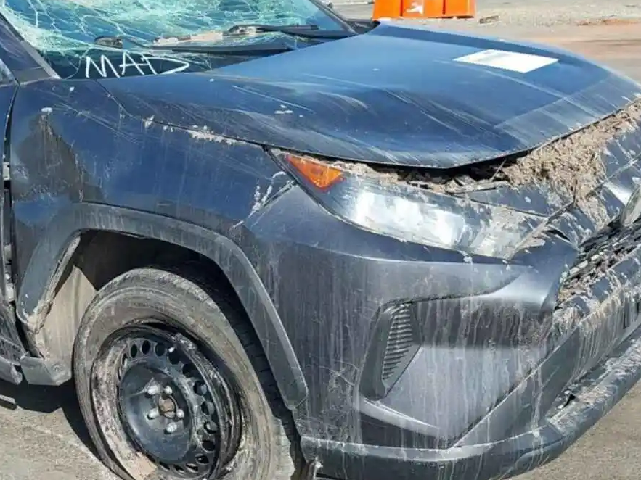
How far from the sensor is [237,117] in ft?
10.6

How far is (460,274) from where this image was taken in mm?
3010

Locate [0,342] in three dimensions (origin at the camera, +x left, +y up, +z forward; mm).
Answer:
(1093, -353, 3821)

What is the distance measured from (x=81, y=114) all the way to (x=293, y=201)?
79 cm

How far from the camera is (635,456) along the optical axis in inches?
160

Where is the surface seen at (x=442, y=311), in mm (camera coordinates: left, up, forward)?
(-310, -184, 3023)

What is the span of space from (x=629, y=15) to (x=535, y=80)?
1841cm

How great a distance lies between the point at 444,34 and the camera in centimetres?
460

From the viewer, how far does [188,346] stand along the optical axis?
3.41 meters

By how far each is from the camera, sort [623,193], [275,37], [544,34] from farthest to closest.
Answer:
1. [544,34]
2. [275,37]
3. [623,193]

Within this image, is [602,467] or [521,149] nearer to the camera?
[521,149]

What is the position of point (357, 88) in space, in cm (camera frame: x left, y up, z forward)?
(-11, 46, 350)

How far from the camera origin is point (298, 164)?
3.09m

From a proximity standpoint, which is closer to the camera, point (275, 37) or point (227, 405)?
point (227, 405)

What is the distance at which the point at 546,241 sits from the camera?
3.20m

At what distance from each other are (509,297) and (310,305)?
0.51 metres

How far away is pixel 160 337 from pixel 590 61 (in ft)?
6.09

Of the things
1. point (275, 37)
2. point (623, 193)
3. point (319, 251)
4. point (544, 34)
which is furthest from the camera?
point (544, 34)

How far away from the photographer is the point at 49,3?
13.0 feet

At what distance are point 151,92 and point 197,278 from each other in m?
0.57

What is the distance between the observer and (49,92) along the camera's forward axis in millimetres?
3511

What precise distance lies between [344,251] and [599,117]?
1218mm

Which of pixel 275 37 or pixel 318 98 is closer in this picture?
pixel 318 98
